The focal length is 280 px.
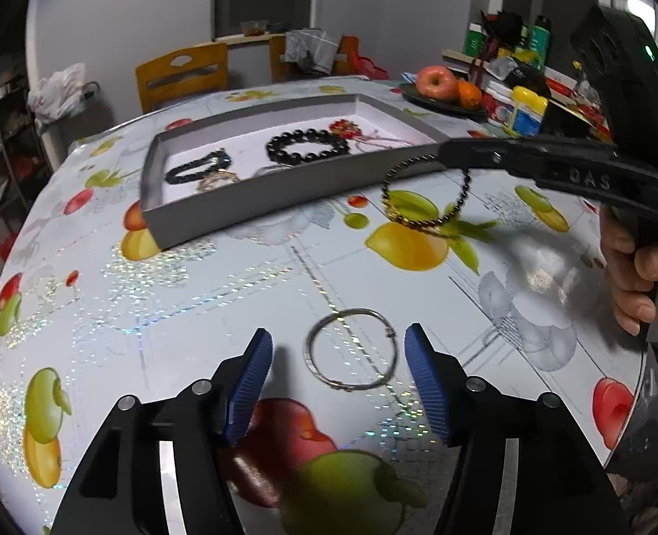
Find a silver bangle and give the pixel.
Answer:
(352, 349)

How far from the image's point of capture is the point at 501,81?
1.440 feet

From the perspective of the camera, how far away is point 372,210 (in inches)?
8.48

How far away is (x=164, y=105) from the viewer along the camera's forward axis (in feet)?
2.94

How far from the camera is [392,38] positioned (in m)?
1.04

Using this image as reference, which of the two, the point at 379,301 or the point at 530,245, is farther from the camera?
the point at 530,245

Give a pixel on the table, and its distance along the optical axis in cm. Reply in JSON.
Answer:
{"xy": [206, 282], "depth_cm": 16.2}

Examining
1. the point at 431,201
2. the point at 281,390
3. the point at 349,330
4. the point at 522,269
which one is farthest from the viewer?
the point at 431,201

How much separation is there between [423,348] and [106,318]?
0.619ft

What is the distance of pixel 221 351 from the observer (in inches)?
5.20

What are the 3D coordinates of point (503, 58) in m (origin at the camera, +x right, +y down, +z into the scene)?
(0.417, -0.509, 0.416)

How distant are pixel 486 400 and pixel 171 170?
1.039 feet

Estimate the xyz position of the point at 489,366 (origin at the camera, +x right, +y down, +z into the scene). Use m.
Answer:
(0.088, 0.055, 0.126)

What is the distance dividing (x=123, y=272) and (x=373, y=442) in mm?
197

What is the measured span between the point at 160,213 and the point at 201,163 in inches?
5.17

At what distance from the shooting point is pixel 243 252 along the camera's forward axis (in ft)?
0.59

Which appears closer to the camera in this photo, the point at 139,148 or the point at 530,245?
the point at 530,245

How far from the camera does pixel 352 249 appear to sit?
0.606ft

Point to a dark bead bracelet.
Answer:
[427,192]

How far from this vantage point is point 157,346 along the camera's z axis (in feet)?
0.42
